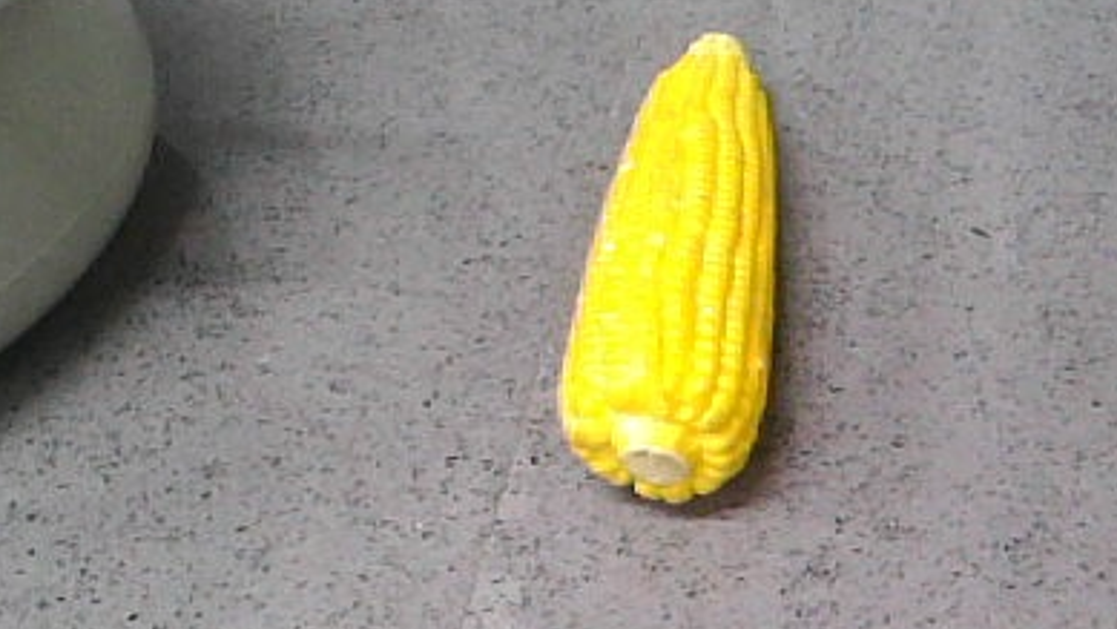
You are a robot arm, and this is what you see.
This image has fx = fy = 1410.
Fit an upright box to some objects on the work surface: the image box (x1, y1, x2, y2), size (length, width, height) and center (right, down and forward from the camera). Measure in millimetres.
- yellow corn cob: [557, 34, 775, 503], [164, 48, 47], [40, -16, 396] mm

